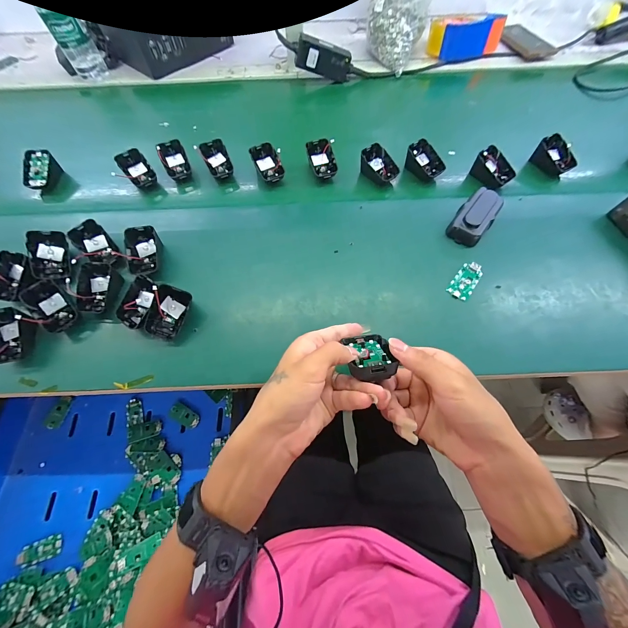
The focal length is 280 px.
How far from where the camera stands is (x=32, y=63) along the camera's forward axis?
722 mm

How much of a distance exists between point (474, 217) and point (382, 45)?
508 millimetres

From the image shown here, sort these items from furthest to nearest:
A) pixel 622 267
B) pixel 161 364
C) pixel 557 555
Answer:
pixel 622 267 > pixel 161 364 > pixel 557 555

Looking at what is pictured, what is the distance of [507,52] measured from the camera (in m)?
0.655

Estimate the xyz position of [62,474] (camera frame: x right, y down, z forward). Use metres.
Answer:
(-0.470, 0.300, 0.521)

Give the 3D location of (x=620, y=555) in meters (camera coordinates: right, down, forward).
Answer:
(0.773, 0.610, 0.705)

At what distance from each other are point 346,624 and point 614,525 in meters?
1.134

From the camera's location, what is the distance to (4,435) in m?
0.509

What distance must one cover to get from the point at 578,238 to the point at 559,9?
75.1 cm

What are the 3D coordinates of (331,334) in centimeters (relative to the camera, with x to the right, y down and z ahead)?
(1.8, 2.1, 28.3)

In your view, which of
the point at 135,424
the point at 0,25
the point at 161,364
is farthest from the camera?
the point at 0,25

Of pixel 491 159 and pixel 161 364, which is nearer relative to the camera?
pixel 161 364

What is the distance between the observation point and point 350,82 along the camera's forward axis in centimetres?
66.0

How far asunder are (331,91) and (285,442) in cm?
77.3

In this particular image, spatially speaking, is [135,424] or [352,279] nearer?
[352,279]

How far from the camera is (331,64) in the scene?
0.603 metres

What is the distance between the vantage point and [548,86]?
679 mm

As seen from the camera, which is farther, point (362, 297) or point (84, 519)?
point (84, 519)

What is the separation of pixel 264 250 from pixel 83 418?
500 mm

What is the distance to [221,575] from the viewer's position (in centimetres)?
18.2

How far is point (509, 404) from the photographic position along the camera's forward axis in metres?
1.065

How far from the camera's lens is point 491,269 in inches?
16.29

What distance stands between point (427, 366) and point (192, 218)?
448 millimetres
